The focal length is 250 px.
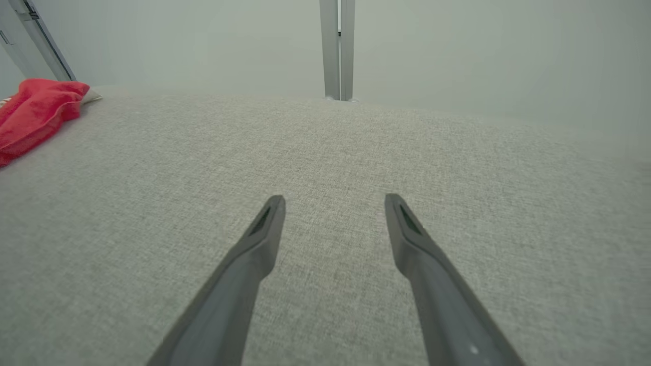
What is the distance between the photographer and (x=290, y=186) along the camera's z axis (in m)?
0.17

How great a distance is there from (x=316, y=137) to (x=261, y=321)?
0.15 meters

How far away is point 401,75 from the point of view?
576mm

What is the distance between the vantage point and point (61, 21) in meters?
0.78

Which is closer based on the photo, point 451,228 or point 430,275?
point 430,275

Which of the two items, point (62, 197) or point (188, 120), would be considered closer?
point (62, 197)

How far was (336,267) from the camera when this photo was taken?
124mm

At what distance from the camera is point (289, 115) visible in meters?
0.27

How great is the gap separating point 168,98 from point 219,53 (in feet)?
1.44

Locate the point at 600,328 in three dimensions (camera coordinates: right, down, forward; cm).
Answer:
(11.5, 6.0, 9.8)

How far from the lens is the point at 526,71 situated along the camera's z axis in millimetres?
493

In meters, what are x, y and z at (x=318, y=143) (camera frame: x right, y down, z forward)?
(-0.005, -0.034, 0.216)

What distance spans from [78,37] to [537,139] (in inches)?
49.96

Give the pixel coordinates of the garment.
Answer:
[35,109]

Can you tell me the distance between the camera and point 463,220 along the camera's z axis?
14.3 centimetres

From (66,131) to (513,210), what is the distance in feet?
1.38

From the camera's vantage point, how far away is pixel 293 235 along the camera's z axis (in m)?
0.14

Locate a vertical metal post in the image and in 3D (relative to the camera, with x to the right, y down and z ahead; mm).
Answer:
[333,52], at (22, -310, 591)

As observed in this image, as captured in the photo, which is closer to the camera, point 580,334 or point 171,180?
point 580,334
